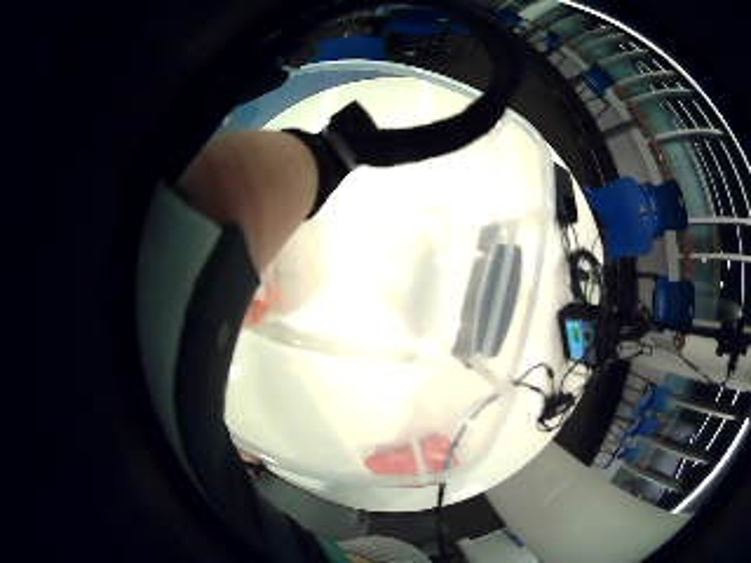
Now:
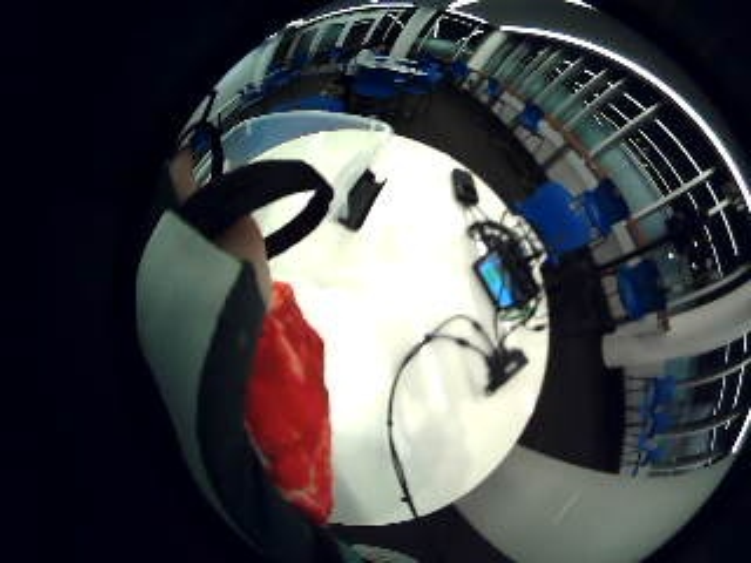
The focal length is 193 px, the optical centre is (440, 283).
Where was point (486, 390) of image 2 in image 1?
[537, 420]
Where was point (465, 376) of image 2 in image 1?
[527, 414]
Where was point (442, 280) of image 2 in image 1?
[532, 339]
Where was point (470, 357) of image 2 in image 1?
[535, 396]
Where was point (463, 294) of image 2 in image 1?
[545, 348]
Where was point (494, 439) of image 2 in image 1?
[529, 448]
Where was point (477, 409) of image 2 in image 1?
[527, 432]
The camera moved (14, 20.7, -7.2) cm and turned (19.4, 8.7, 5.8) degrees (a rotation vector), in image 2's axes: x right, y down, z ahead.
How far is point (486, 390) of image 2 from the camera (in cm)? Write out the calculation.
Match in image 1: (537, 420)
Lens distortion: too large to triangulate
Estimated depth ≈ 32.8 cm
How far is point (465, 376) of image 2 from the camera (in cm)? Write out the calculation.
Match in image 1: (527, 414)
Lens distortion: too large to triangulate
Estimated depth ≈ 32.7 cm
